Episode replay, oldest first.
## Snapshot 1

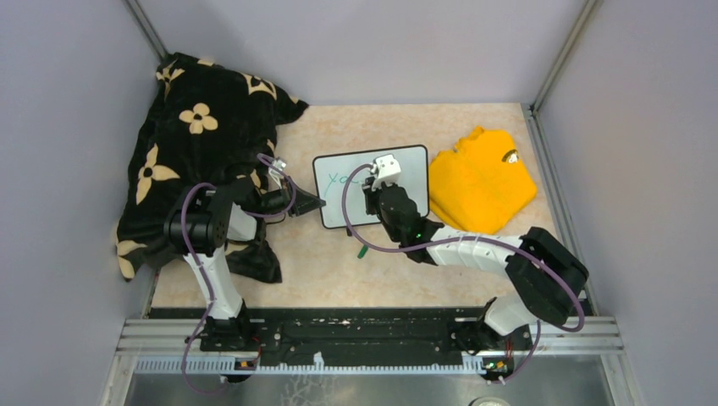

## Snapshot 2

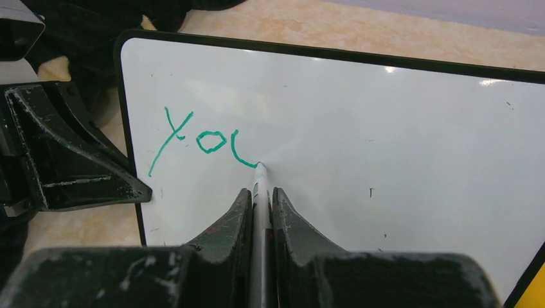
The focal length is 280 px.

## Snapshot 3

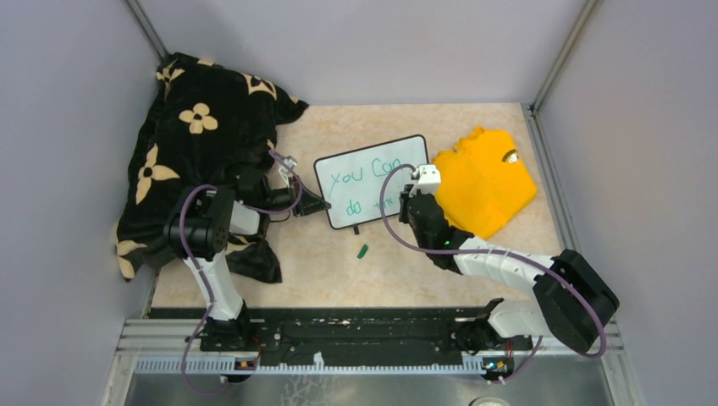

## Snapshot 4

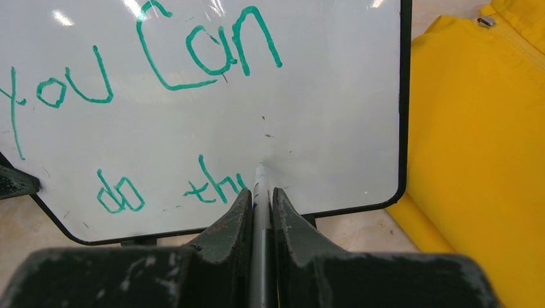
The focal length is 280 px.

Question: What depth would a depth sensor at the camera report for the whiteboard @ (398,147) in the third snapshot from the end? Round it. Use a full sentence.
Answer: The whiteboard @ (398,147) in the third snapshot from the end has a depth from the camera of 0.17 meters.

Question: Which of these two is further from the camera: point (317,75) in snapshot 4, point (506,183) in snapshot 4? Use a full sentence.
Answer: Between point (317,75) in snapshot 4 and point (506,183) in snapshot 4, the more distant from the lens is point (506,183) in snapshot 4.

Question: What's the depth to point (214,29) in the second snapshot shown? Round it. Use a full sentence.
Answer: In camera coordinates, point (214,29) in the second snapshot shown has a depth of 0.48 meters.

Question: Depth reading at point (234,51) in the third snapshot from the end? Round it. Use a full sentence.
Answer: Point (234,51) in the third snapshot from the end sits 0.17 meters from the camera.

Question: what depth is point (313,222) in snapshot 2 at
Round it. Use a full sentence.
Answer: The range from the camera to point (313,222) in snapshot 2 is 0.21 meters.

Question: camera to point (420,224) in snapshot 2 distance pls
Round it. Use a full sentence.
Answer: The camera is separated from point (420,224) in snapshot 2 by 0.19 meters.

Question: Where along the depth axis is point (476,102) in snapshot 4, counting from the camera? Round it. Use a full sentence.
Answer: From the look of it, point (476,102) in snapshot 4 is 0.23 meters from the camera.

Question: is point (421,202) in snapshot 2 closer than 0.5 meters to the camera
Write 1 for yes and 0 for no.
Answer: 1

